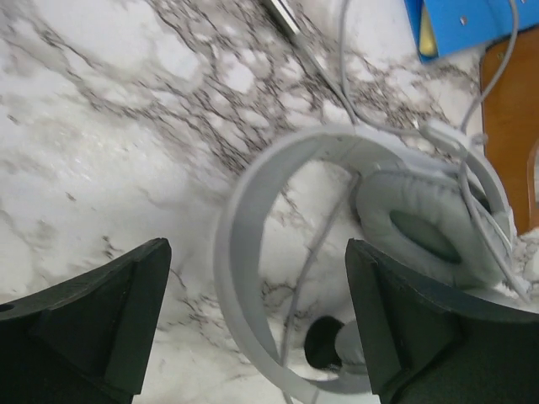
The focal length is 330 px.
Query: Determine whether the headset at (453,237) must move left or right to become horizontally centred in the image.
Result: Left.
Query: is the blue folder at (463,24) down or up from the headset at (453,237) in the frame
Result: Up.
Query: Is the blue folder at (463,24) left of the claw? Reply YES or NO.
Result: NO.
